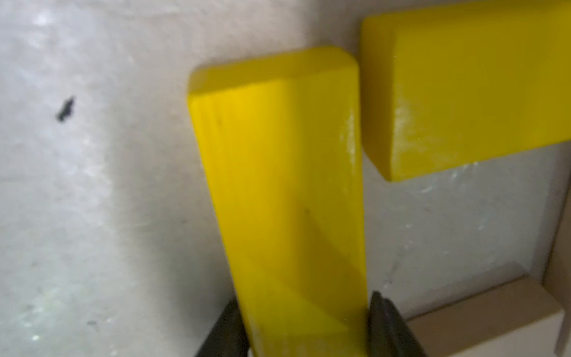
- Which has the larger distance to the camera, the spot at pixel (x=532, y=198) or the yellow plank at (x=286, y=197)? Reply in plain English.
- Comparing how far the spot at pixel (x=532, y=198) and the yellow plank at (x=286, y=197) are from the camera, the farther is the spot at pixel (x=532, y=198).
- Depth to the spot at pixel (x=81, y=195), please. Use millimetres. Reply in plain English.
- The estimated depth of the spot at pixel (x=81, y=195) from the camera is 76 mm.
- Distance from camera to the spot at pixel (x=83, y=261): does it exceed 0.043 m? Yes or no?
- Yes.
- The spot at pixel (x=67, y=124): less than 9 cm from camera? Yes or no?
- Yes.
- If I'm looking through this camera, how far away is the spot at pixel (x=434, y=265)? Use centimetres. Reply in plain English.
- Along the camera's viewing axis, the spot at pixel (x=434, y=265) is 11 cm out.
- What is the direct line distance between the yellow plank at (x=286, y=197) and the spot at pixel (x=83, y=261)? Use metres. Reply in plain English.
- Measured point to point, the yellow plank at (x=286, y=197) and the spot at pixel (x=83, y=261) are 0.05 m apart.
